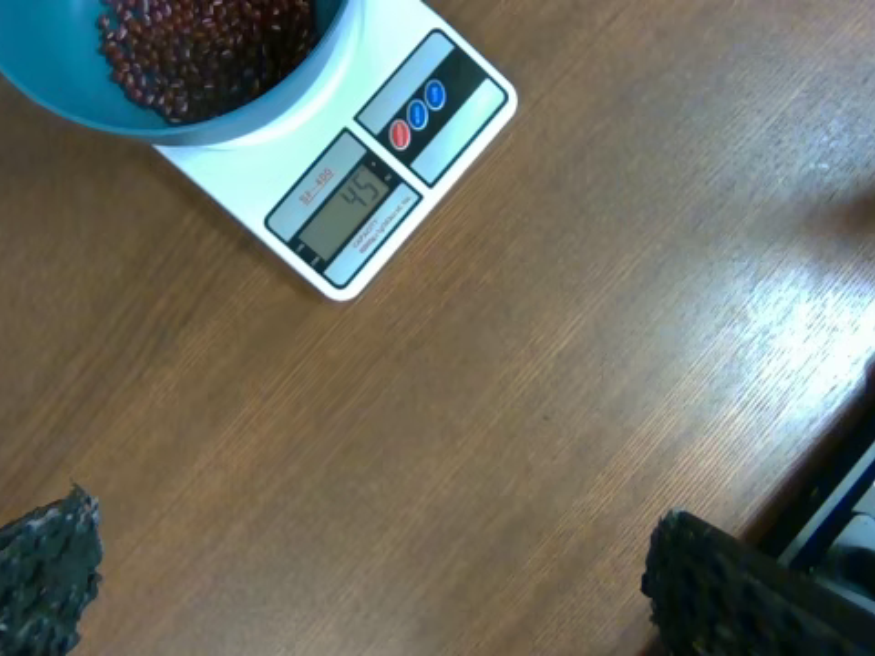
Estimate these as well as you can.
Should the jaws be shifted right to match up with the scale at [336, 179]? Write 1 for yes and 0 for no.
0
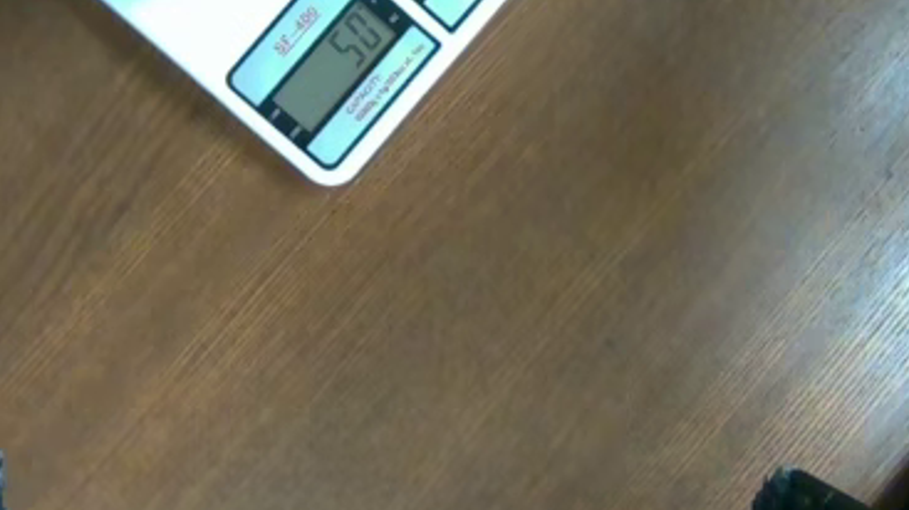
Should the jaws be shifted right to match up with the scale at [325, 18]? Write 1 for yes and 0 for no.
0
